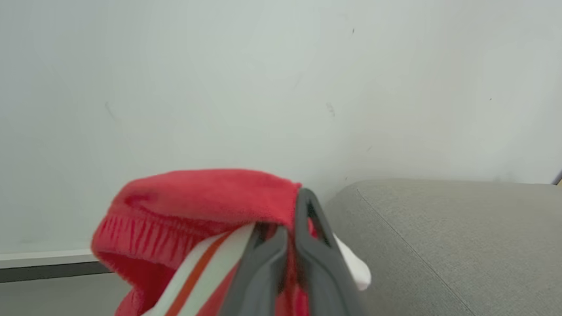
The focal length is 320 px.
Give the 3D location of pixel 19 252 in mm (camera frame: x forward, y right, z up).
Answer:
(578, -489, -176)

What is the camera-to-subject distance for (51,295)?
0.596 metres

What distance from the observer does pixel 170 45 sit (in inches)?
20.22

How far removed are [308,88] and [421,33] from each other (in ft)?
0.931

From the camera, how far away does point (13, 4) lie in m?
0.410

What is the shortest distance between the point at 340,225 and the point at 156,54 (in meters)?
0.452

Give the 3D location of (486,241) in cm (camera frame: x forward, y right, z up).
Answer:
(54.5, 36.1, -14.7)

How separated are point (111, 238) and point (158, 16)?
452 mm

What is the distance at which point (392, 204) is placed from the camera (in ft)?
2.002

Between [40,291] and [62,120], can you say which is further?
[40,291]

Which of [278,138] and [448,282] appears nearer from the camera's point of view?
[448,282]

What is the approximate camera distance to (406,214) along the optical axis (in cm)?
58.4

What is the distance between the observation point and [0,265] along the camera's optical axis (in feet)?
1.845

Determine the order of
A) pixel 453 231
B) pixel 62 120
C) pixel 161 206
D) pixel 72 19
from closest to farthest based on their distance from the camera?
1. pixel 161 206
2. pixel 72 19
3. pixel 62 120
4. pixel 453 231

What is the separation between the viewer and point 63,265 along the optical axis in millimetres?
627

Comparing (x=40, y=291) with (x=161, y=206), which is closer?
(x=161, y=206)

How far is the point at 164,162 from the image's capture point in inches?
23.96

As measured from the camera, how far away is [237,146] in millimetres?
659

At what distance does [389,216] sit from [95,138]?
533 millimetres

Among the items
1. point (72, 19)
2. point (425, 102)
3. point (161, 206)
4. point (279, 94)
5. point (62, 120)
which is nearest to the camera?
point (161, 206)

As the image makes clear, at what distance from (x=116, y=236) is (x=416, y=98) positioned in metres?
0.800

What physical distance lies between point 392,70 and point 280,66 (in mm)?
278

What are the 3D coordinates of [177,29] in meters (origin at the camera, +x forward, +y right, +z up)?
(0.506, -0.161, 0.200)
